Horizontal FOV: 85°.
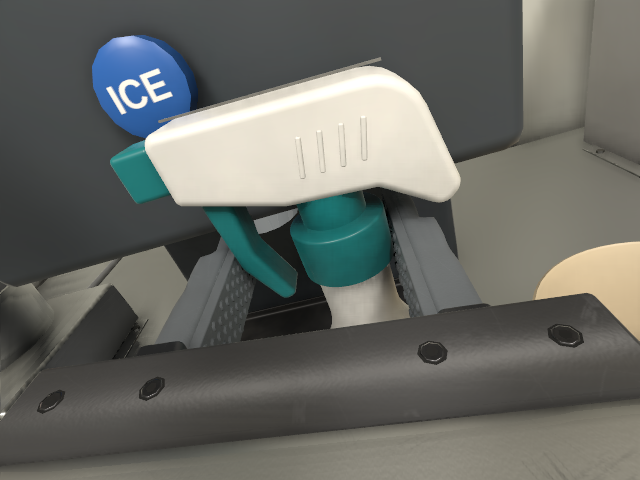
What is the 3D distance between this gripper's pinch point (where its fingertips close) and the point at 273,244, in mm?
240

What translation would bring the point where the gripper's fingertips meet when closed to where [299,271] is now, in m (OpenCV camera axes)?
(-0.024, 0.045, 0.254)

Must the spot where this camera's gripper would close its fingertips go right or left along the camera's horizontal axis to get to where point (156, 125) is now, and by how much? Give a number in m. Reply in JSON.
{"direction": "left", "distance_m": 0.070}

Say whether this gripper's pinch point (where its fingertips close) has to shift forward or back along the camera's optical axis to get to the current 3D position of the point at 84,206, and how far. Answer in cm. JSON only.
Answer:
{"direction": "forward", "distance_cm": 3.2}

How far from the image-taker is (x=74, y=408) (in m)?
0.06

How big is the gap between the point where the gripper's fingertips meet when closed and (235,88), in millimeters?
69

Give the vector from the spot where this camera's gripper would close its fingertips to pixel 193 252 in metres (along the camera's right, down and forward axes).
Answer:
(-0.143, 0.022, 0.241)

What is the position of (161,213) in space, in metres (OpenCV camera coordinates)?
(-0.085, -0.014, 0.187)

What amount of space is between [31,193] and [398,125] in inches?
7.63

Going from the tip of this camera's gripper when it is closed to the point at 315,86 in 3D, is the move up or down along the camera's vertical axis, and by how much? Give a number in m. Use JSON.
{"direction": "up", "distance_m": 0.032}

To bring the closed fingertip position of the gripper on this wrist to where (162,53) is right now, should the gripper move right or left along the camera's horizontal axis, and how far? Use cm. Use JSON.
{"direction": "left", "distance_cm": 6.1}

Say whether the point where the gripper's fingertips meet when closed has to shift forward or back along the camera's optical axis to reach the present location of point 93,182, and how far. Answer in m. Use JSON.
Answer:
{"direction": "forward", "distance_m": 0.025}

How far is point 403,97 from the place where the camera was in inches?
3.43

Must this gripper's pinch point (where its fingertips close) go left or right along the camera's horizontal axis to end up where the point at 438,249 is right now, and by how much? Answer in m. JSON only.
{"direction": "right", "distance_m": 0.035}

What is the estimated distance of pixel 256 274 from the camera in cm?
12.3

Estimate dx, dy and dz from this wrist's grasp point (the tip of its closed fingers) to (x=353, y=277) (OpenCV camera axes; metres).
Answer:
(0.011, 0.020, -0.041)

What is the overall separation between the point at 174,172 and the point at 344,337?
0.07m

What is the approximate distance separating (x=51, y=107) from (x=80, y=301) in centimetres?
39.7

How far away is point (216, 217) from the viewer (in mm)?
111

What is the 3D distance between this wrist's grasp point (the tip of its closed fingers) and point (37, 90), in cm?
13.8
